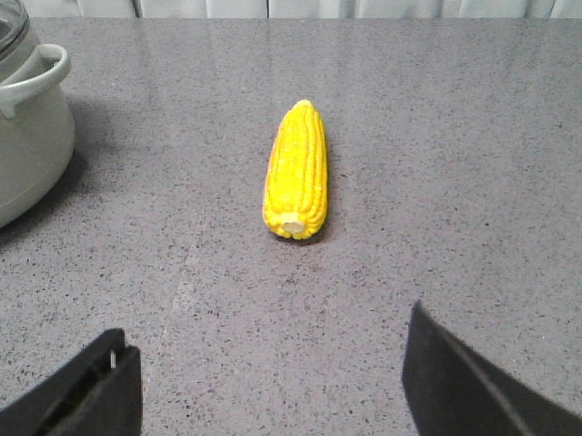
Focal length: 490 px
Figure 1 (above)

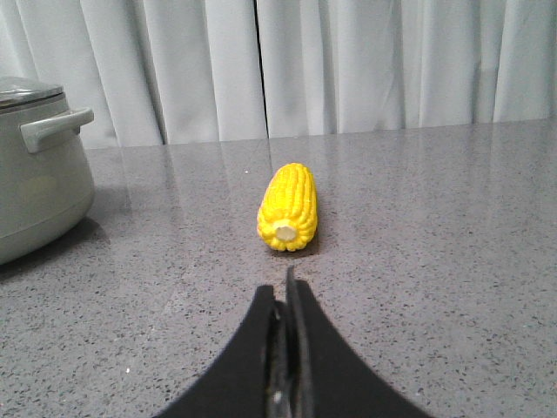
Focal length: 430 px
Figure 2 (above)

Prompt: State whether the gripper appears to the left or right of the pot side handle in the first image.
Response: Right

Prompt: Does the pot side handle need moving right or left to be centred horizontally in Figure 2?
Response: Right

